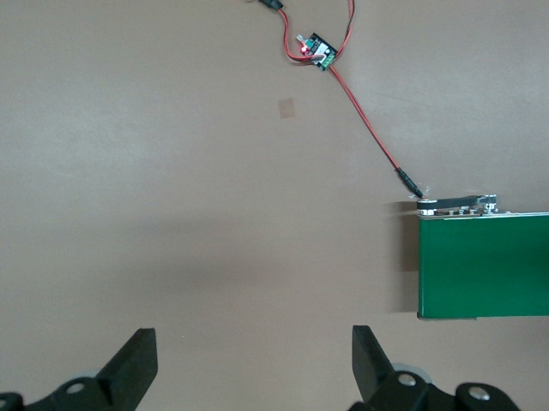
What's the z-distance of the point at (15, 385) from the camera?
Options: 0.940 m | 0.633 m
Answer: 0.633 m
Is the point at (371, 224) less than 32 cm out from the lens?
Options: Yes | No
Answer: No
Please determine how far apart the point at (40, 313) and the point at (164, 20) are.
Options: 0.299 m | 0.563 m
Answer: 0.563 m
